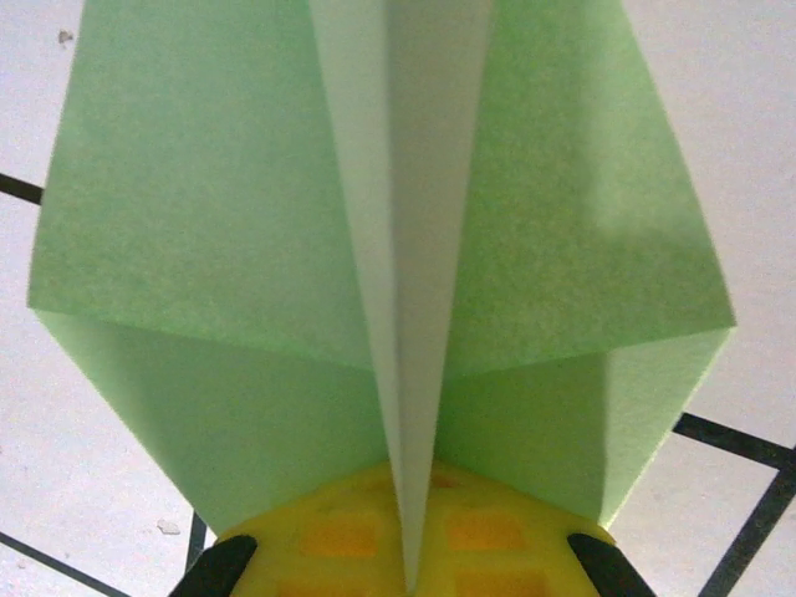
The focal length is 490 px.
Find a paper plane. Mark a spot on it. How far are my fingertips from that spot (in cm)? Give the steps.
Where the fingertips would meet: at (408, 485), depth ≈ 9.3 cm
Paper plane: at (199, 212), depth ≈ 6.2 cm
Ahead = object depth - fingertip depth = 6.2 - 9.3 = -3.1 cm
Right of the fingertips ≈ -2.7 cm
Down from the fingertips ≈ -4.6 cm
Straight-line distance = √(ahead² + right² + down²) = √((-3.1)² + (-2.7)² + (-4.6)²) = 6.2 cm
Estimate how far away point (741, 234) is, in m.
0.07
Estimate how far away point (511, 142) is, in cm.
6.1
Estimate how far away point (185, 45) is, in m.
0.07
